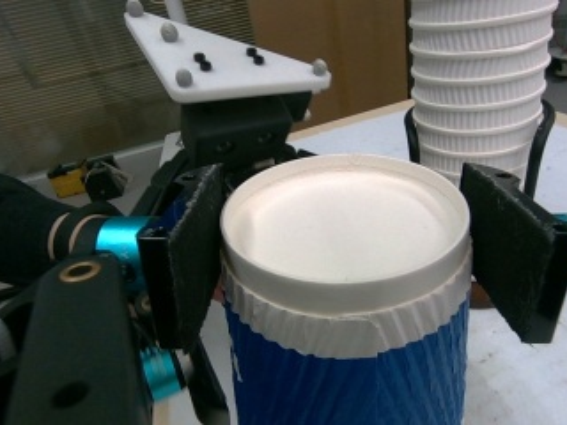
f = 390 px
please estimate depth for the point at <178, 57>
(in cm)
about 14.6 centimetres
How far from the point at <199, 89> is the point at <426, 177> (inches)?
about 3.2 inches
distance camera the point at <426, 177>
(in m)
about 0.104 metres
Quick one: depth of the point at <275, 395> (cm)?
about 8.6 centimetres
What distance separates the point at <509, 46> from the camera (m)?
about 0.189 metres
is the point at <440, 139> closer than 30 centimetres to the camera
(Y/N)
Y
